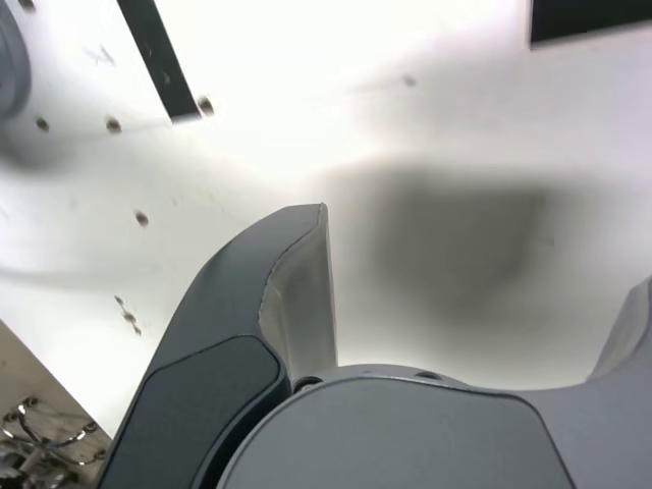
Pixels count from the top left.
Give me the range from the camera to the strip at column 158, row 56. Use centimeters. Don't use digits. Twenty-one centimetres.
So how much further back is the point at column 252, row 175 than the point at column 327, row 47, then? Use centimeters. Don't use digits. Five centimetres.
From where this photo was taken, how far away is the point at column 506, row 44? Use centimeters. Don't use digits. Eighteen centimetres.
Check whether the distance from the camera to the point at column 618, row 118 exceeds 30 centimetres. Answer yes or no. No.
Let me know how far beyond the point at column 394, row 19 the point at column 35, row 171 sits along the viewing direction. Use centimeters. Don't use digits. Nine centimetres.
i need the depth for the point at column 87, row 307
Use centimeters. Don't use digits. Thirty-five centimetres.
